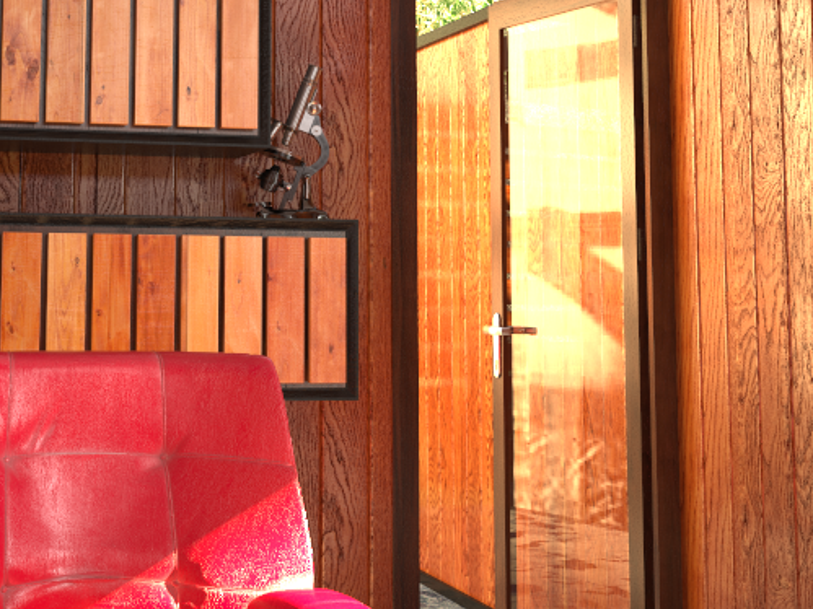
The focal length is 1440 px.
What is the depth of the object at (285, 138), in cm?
324.3
